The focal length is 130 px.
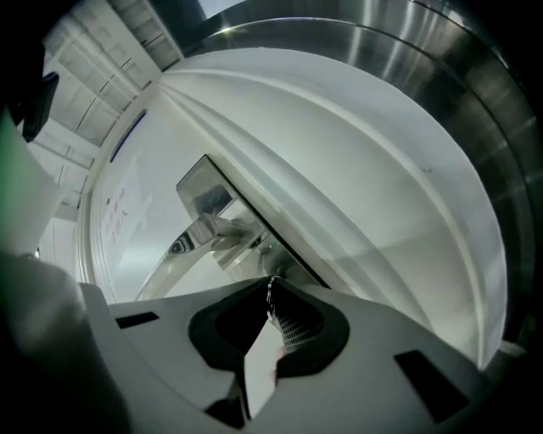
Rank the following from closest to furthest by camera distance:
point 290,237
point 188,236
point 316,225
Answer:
point 188,236 → point 316,225 → point 290,237

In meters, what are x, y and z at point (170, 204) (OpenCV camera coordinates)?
(-0.164, -0.018, 0.171)

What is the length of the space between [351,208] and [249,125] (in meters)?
0.136

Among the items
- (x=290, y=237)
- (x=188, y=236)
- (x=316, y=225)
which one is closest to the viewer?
(x=188, y=236)

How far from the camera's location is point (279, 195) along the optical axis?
11.4cm

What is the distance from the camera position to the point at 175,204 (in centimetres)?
17.0

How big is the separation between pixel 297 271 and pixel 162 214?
8.78 inches

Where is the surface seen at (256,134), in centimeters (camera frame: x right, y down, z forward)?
(-1.8, -8.7, 12.1)

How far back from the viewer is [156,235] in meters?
0.169

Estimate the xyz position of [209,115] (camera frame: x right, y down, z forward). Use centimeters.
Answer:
(-9.5, -15.0, 14.9)

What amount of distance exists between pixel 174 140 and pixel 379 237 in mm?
357

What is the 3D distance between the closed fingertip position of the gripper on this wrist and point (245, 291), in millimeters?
29

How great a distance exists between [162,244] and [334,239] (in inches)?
9.42

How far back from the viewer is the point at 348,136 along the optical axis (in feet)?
0.311

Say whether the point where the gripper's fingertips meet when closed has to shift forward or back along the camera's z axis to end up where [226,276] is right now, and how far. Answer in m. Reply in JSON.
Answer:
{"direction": "forward", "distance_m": 0.031}

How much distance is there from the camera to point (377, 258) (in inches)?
3.39

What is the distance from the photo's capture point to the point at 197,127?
6.80 inches

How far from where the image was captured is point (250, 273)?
0.414ft

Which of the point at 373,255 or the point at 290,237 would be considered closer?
the point at 373,255

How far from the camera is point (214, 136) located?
0.144 meters

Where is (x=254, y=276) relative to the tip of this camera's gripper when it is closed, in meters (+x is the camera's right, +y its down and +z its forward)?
(-0.012, 0.010, 0.018)

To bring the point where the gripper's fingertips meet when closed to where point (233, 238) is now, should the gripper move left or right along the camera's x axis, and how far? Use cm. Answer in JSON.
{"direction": "left", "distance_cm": 3.2}

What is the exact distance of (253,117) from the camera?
0.402 feet

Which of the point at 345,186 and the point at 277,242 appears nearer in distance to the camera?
the point at 345,186

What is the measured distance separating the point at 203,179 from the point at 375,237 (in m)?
0.206

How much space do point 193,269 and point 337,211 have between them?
0.183m
